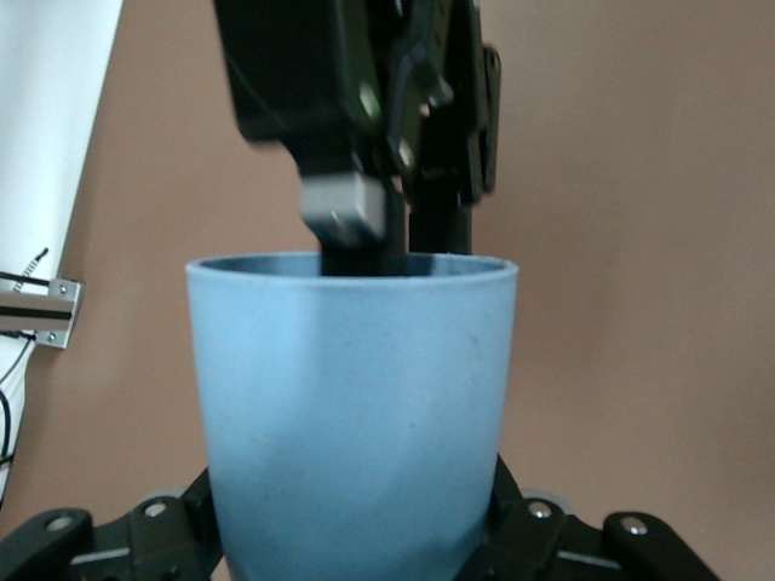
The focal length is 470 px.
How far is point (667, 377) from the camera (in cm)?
48.8
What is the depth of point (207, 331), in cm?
10.9
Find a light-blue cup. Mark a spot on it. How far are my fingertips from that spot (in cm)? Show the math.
Where the fingertips would meet: pixel (361, 473), depth ≈ 16.4 cm
Light-blue cup: pixel (351, 392), depth ≈ 10.0 cm
Ahead = object depth - fingertip depth = 10.0 - 16.4 = -6.4 cm
Right of the fingertips ≈ 0.2 cm
Down from the fingertips ≈ -4.1 cm
Distance = √(ahead² + right² + down²) = √((-6.4)² + 0.2² + (-4.1)²) = 7.6 cm
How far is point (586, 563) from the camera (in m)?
0.101
